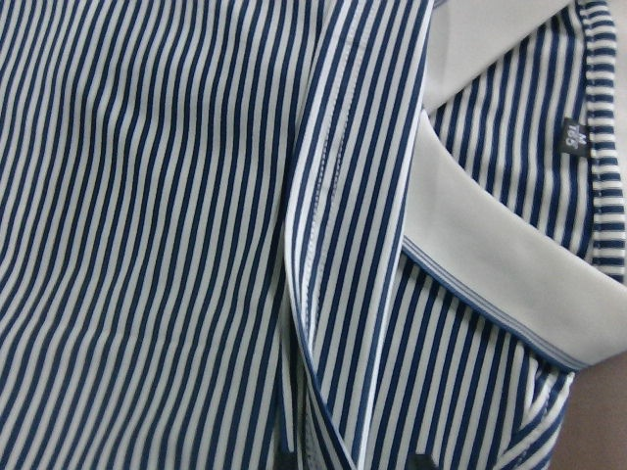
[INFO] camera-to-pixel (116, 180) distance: 20 centimetres
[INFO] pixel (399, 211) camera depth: 18 centimetres
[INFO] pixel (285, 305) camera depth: 18 centimetres
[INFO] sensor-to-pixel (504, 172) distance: 19 centimetres
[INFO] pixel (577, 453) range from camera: 17 centimetres
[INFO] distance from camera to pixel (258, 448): 17 centimetres
